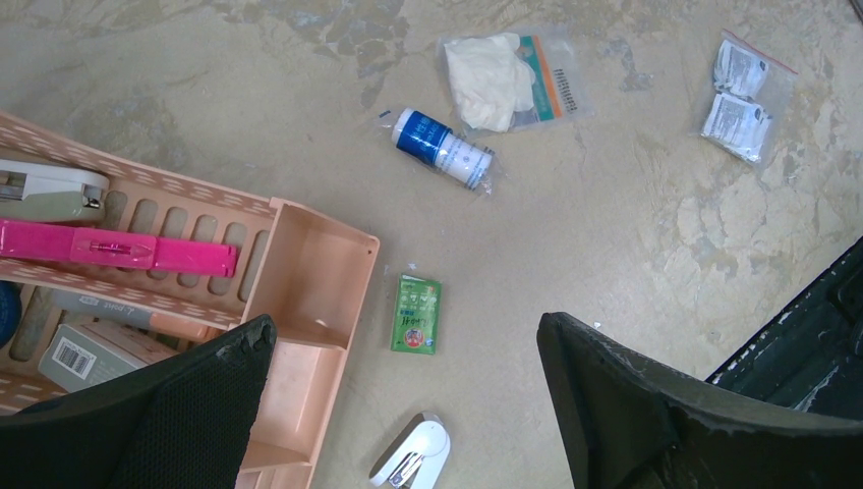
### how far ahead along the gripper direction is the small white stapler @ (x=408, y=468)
1.5 centimeters

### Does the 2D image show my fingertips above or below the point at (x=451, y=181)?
below

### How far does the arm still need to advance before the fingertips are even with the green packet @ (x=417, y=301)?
11.7 centimeters

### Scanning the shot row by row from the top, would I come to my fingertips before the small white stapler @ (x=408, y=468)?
yes

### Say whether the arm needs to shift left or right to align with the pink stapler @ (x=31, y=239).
left

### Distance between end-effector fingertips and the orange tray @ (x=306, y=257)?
22.2 centimeters

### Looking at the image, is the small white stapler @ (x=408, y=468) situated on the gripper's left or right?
left

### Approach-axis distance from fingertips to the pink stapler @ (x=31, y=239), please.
12.2 centimeters

